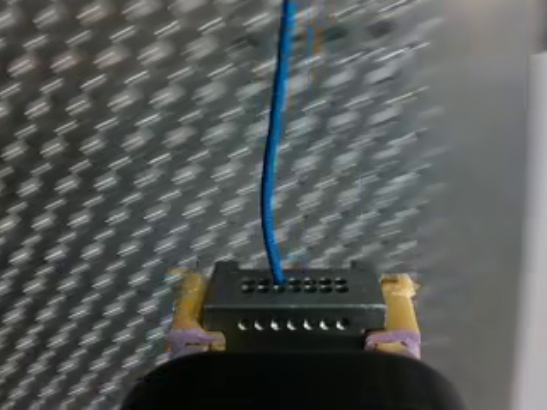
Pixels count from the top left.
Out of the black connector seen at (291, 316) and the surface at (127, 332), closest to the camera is the black connector seen at (291, 316).
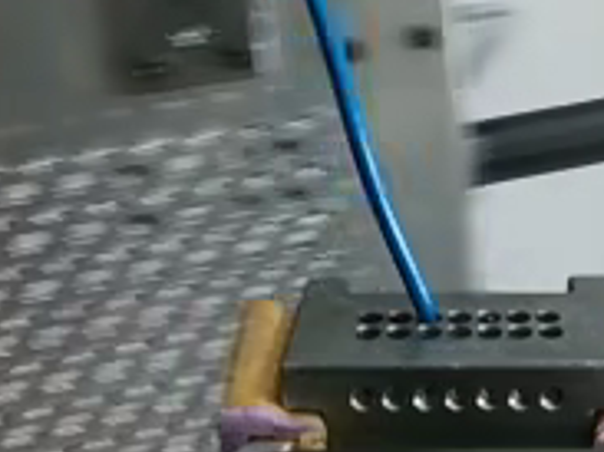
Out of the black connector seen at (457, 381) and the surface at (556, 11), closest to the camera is the black connector seen at (457, 381).
